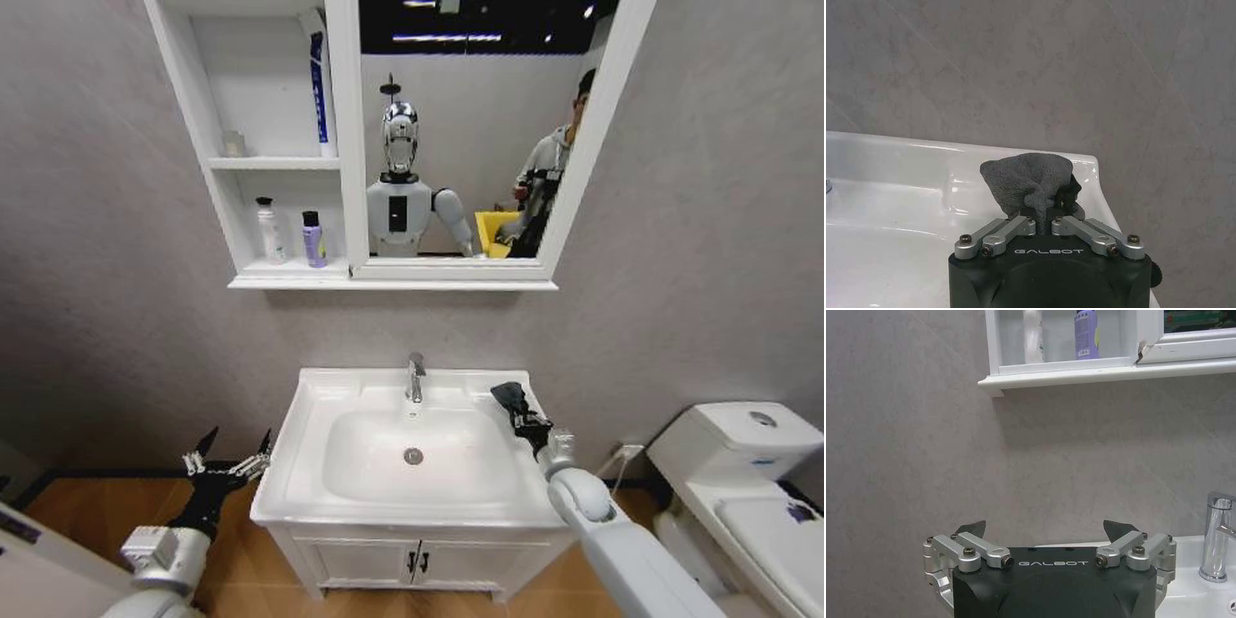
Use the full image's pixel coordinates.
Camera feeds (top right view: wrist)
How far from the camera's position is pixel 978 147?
370 millimetres

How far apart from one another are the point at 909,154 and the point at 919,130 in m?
0.04

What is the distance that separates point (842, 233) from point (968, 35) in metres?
0.28

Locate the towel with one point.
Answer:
(1028, 180)

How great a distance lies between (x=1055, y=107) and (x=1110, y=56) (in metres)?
0.10

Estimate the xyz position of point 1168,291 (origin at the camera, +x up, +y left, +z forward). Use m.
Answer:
(-0.271, -0.282, 0.492)

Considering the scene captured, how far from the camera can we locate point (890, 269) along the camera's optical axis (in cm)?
26.5

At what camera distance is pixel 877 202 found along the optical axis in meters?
0.33

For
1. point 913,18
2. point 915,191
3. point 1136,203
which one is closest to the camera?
point 913,18

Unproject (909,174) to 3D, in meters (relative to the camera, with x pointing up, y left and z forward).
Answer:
(-0.028, 0.172, 0.363)

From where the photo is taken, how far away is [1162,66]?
332 mm

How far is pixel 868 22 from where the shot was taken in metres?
0.31

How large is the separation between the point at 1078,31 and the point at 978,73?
14.1cm

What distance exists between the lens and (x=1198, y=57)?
32.7 centimetres

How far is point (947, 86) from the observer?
0.34 meters

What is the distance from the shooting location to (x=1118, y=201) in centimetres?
41.3

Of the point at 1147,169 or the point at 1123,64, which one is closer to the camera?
the point at 1123,64

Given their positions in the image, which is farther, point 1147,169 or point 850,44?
point 1147,169
